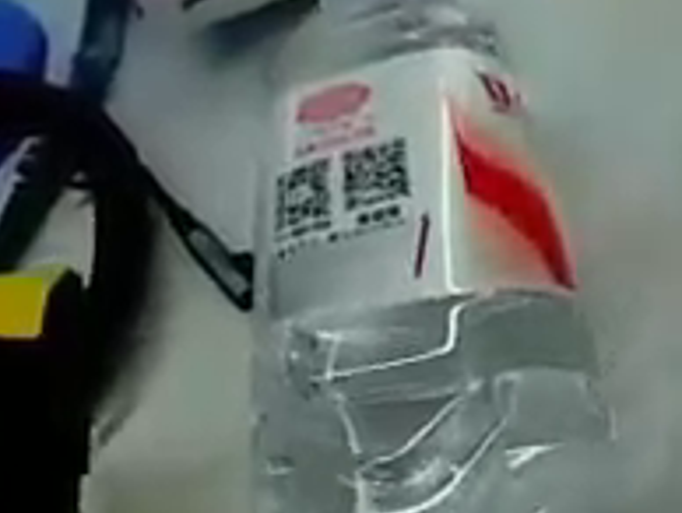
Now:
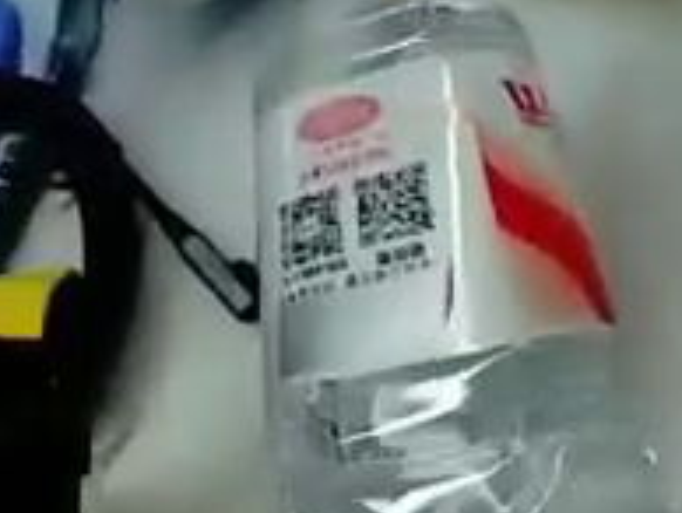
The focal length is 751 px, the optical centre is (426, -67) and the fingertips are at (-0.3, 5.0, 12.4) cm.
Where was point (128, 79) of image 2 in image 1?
[147, 88]
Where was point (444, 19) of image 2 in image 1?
[436, 20]
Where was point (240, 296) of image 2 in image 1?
[238, 283]
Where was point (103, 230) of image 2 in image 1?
[115, 225]
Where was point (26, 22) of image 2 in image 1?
[52, 37]
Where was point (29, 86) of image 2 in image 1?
[53, 92]
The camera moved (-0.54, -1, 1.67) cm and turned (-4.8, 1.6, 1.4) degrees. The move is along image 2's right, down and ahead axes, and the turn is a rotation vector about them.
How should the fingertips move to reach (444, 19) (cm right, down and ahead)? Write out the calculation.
In image 1: (436, 20)
Lens distortion: small
Corrected for the turn = (436, 20) rotated by (4.8, -1.6, -1.4) degrees = (416, -43)
Disparity in y = -43 - 19 = -62 px
Pixels from centre = -43 - (-67) = 24 px
Depth = (focal length * move down - pixels from centre * move ahead) / disparity = (751 * (-1) - 24 * 1.67) / (-62) = (-751 - 40.08) / (-62) = -791.08 / (-62) = 12.8 cm
Right of the camera = (x - centre x) * depth / focal length = (444 - 426) * 12.8 / 751 = 0.3 cm
Down from the camera = (y - centre y) * depth / focal length = (19 - (-67)) * 12.8 / 751 = 1.5 cm
Offset = (right, down, depth) - fingertips = (0.3, 1.5, 12.8) - (-0.3, 5.0, 12.4) = (0.6, -3.5, 0.4) cm
Is that point where the fingertips would close? no
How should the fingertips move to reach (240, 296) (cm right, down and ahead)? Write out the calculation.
In image 1: (238, 283)
Lens distortion: significant, but it mostly cancels in the depth
Corrected for the turn = (238, 283) rotated by (4.8, -1.6, -1.4) degrees = (230, 216)
Disparity in y = 216 - 296 = -80 px
Pixels from centre = 216 - (-67) = 283 px
Depth = (focal length * move down - pixels from centre * move ahead) / disparity = (751 * (-1) - 283 * 1.67) / (-80) = (-751 - 472.61) / (-80) = -1223.61 / (-80) = 15.3 cm
Right of the camera: about -4.2 cm
Down from the camera: about 8.3 cm
Offset = (right, down, depth) - fingertips = (-4.2, 8.3, 15.3) - (-0.3, 5.0, 12.4) = (-3.9, 3.3, 2.9) cm
Is that point where the fingertips would close? no
